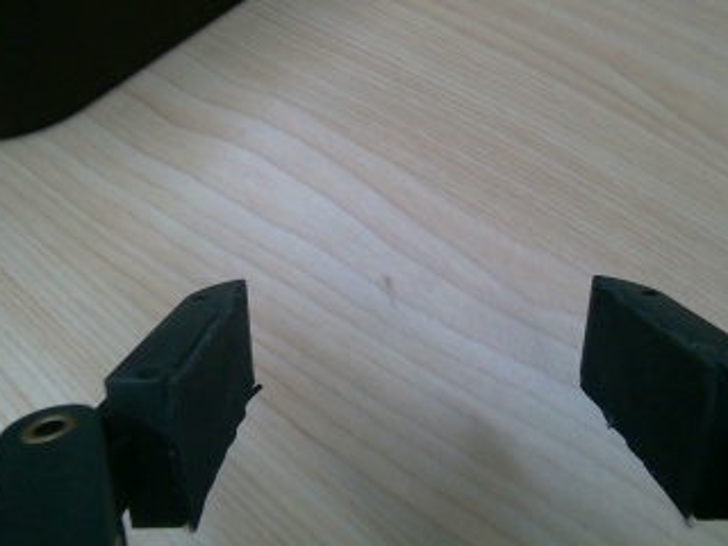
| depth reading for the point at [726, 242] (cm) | 16 |
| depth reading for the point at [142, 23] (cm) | 17 |
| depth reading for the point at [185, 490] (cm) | 7 |
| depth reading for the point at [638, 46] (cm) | 20 |
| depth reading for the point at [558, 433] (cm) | 13 |
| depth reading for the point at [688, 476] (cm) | 7 |
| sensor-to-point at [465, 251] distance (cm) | 15 |
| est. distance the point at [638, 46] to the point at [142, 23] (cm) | 19 |
